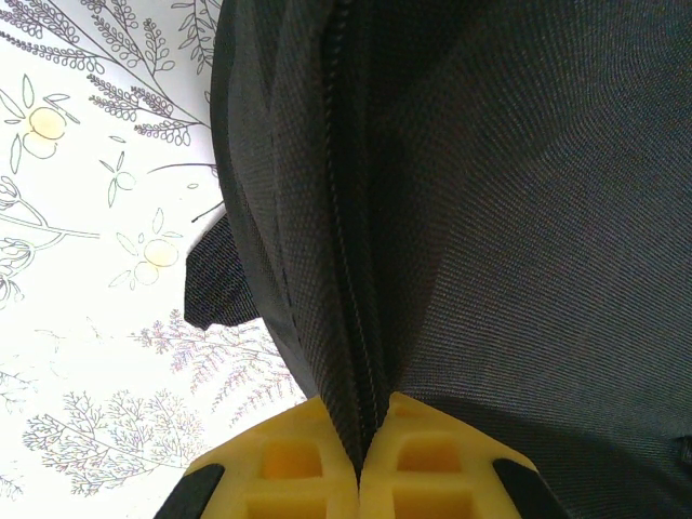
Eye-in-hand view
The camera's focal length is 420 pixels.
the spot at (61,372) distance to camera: 166 millimeters.
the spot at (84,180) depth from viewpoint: 152 millimeters.
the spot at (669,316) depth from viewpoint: 160 millimeters.
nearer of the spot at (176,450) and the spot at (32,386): The spot at (32,386).
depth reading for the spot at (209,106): 160 millimeters.
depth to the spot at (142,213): 162 millimeters.
